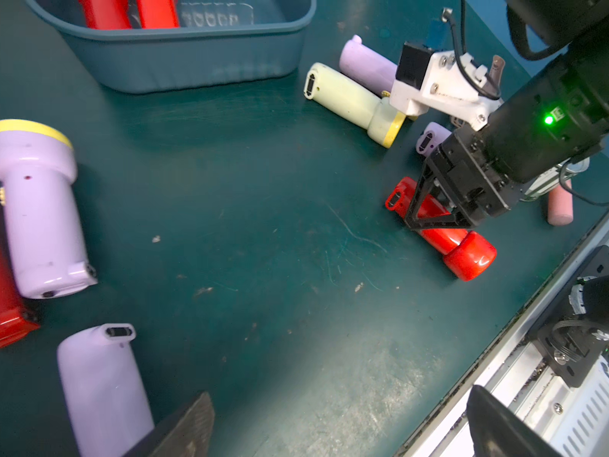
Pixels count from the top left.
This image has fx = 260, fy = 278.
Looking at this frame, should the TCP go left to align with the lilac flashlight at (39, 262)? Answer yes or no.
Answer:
yes
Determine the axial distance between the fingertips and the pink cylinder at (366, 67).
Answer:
about 304 millimeters
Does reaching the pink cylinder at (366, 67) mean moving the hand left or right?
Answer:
right
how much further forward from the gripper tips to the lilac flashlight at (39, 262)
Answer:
about 79 millimeters
